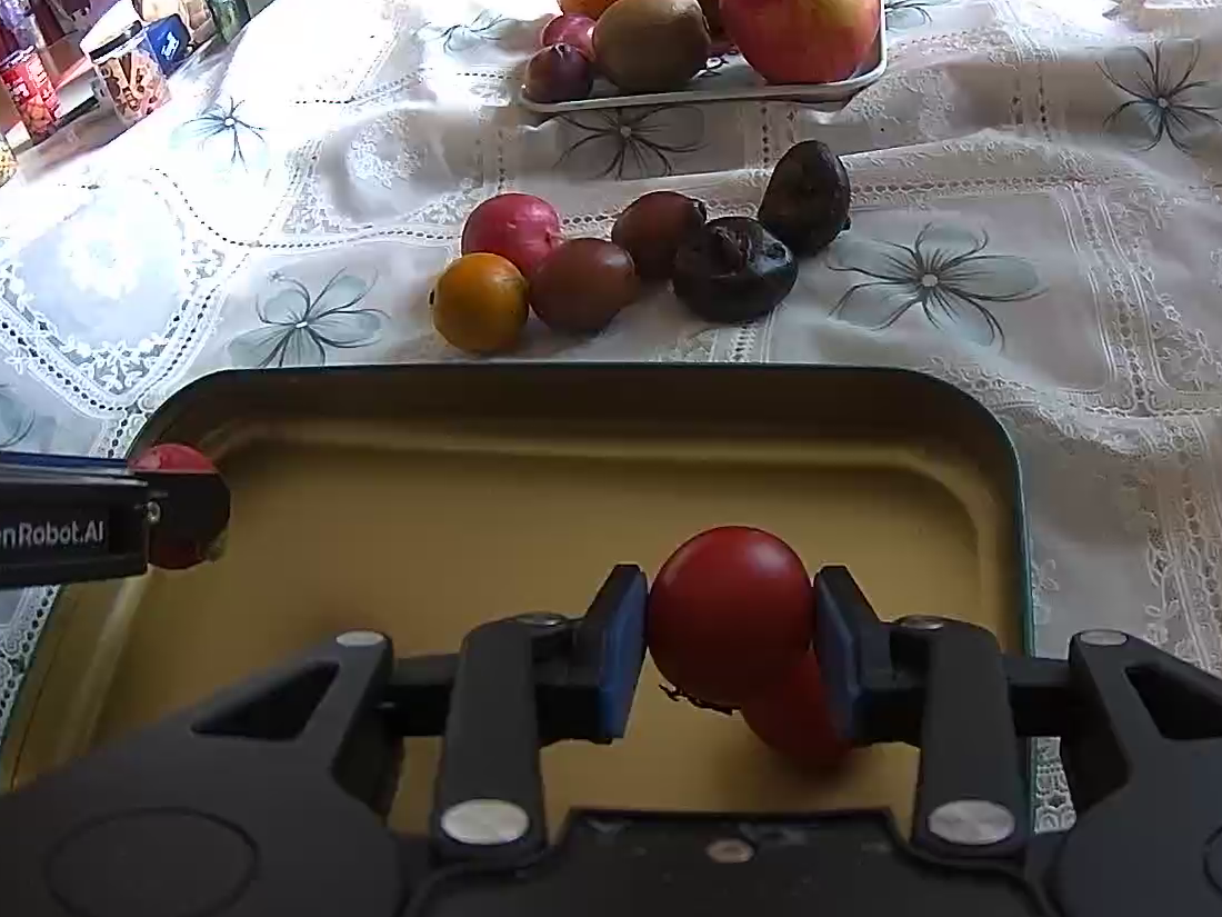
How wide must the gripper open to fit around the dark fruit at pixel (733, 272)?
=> 1.6 in
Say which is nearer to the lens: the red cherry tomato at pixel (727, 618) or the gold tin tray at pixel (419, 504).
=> the red cherry tomato
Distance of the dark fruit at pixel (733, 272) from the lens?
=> 11.3 in
